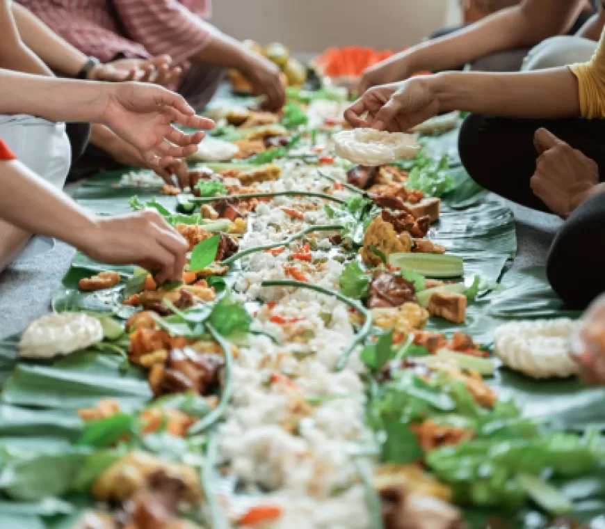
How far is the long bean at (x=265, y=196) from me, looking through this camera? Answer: 1.93 meters
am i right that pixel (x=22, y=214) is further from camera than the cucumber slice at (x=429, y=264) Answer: nope
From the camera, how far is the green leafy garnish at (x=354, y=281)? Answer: 1.59 meters
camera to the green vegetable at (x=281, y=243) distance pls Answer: 1.68 meters
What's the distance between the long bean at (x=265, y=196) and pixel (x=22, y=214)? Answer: 0.59 meters
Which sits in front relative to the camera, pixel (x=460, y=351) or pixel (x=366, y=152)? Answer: pixel (x=460, y=351)
